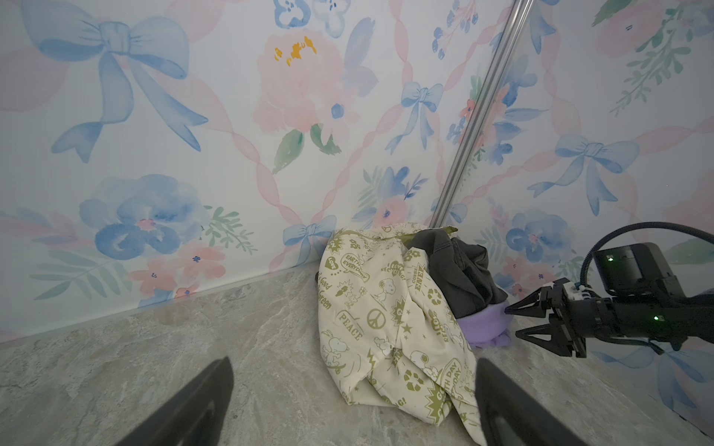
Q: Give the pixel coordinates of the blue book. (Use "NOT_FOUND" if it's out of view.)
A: NOT_FOUND
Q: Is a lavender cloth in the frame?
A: Yep.
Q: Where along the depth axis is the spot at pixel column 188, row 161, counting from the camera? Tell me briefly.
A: Estimated at 39.0 cm.
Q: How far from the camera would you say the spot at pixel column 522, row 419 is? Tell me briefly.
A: It's about 6.7 cm away.
